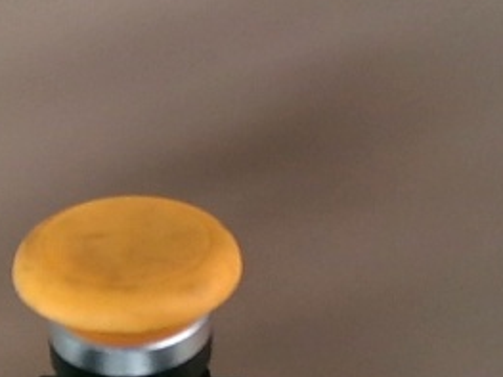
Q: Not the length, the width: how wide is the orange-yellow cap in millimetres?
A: 40 mm or so.
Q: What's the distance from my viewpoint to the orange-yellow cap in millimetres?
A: It's roughly 130 mm from the lens.
